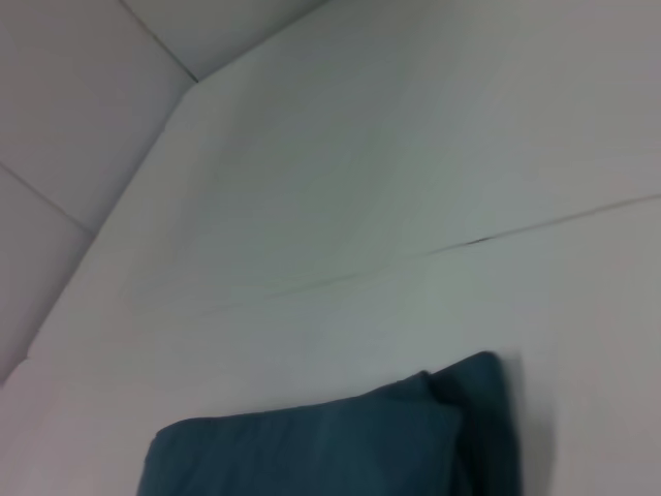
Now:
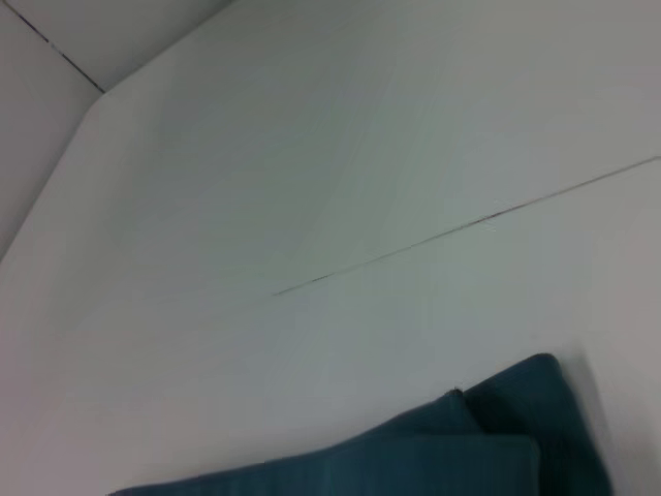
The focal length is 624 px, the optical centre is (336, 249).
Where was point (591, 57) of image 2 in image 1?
[584, 112]
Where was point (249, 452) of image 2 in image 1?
[278, 402]
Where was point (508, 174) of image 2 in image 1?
[501, 205]
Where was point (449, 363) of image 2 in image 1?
[429, 351]
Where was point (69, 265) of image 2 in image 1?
[157, 237]
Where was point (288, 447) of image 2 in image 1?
[306, 402]
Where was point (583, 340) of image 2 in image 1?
[522, 344]
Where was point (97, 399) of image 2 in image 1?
[170, 351]
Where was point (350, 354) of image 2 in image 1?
[360, 337]
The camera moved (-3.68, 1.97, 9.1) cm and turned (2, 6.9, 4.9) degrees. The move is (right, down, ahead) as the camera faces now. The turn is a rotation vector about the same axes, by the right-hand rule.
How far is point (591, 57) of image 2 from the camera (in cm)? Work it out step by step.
In image 1: (584, 112)
Lens distortion: small
Without the rotation = (584, 112) rotated by (-2, -6.9, -4.9) degrees = (488, 123)
Parallax in x = 488 - 591 = -103 px
Pixels from centre = 488 - 336 = 152 px
Depth = (focal length * move right - pixels from centre * move ahead) / parallax = (624 * (-3.68) - 152 * 9.1) / (-103) = (-2296.32 - 1383.2) / (-103) = -3679.52 / (-103) = 35.7 cm
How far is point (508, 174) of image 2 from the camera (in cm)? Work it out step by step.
In image 1: (501, 205)
Lens distortion: small
Without the rotation = (501, 205) rotated by (-2, -6.9, -4.9) degrees = (419, 217)
Parallax in x = 419 - 508 = -89 px
Pixels from centre = 419 - 336 = 83 px
Depth = (focal length * move right - pixels from centre * move ahead) / parallax = (624 * (-3.68) - 83 * 9.1) / (-89) = (-2296.32 - 755.3) / (-89) = -3051.62 / (-89) = 34.3 cm
